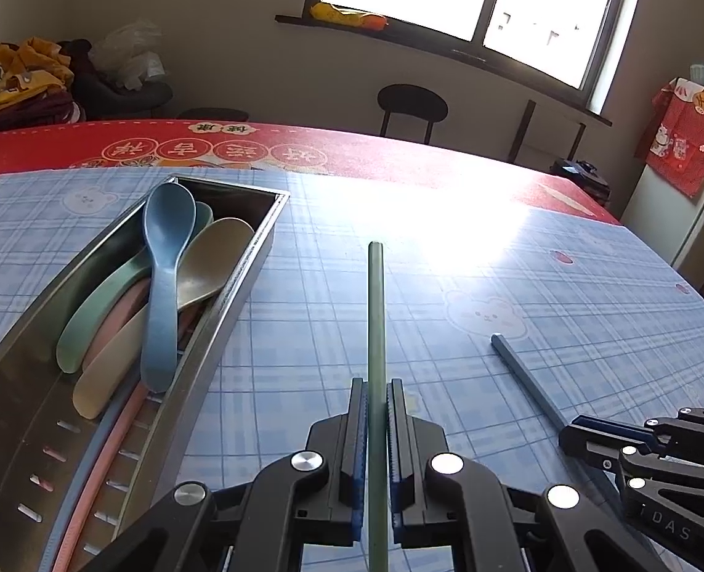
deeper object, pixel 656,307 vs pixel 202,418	Pixel 656,307.
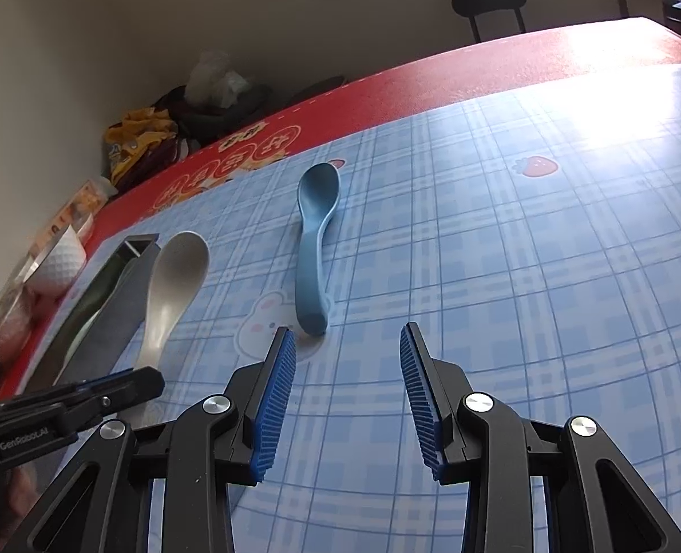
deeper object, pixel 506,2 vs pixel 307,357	Pixel 506,2.
